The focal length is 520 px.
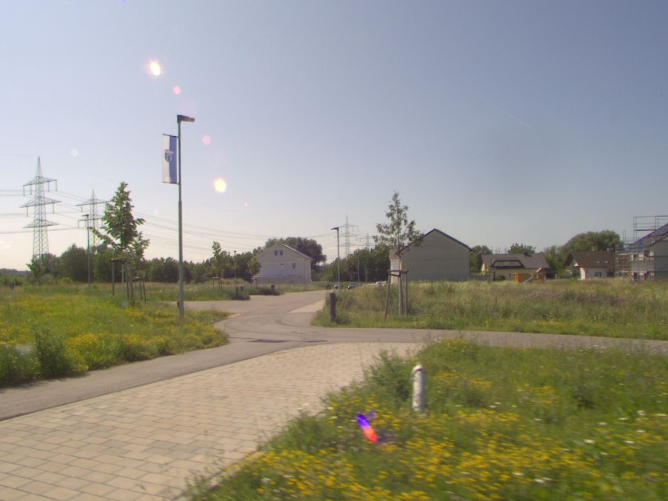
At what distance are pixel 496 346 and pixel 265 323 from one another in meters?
10.5

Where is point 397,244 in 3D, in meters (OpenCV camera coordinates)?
(2.18, -0.19, 18.50)

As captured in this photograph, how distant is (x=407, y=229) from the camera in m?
18.6

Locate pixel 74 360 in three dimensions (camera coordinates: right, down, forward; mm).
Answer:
(-4163, 1692, 7894)

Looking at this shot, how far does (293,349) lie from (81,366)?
4426mm

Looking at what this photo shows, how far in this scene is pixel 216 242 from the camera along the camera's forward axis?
43310 mm

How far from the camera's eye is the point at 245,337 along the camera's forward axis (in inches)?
564

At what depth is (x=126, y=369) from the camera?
8406mm

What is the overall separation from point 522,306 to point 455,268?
5694cm

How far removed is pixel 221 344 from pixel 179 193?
6.01 meters

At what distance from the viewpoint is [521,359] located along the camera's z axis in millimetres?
8782

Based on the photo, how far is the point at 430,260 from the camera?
80.9 metres

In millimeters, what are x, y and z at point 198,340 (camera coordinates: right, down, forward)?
(-3260, 2081, 12128)

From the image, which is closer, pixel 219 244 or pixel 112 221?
pixel 112 221

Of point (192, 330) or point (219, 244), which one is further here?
point (219, 244)

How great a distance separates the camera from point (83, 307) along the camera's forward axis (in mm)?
16292

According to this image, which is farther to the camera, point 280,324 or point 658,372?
point 280,324

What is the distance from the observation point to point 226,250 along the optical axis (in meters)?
43.9

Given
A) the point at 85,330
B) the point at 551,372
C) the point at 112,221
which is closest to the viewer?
the point at 551,372

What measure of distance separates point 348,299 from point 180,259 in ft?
34.5

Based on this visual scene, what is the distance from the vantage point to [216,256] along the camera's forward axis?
4309 cm

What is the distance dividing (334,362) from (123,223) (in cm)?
1255

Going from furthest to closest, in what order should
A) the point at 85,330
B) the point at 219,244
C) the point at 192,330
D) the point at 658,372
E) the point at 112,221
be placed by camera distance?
the point at 219,244 → the point at 112,221 → the point at 192,330 → the point at 85,330 → the point at 658,372
